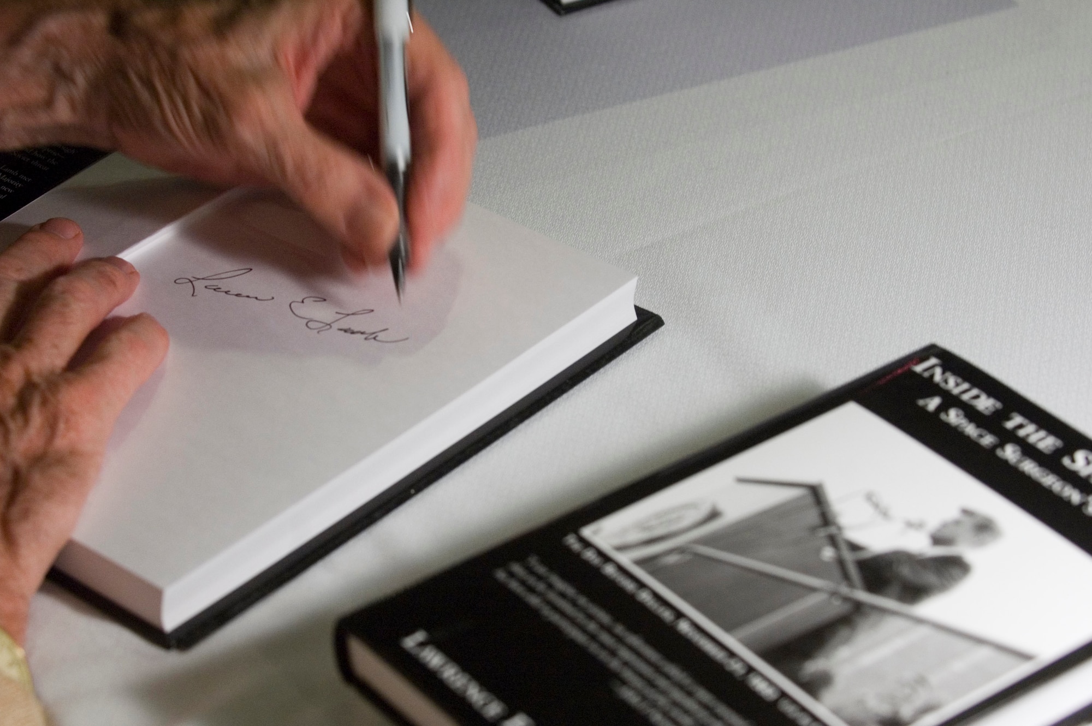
camera-to-white book page at (306, 366) distance:
0.53 m.
the black book cover at (375, 504) distance from viewpoint:
0.51 m.
pixel (671, 56) z distance from camera:
0.77 m.
camera depth of pixel (619, 407):
0.56 m.
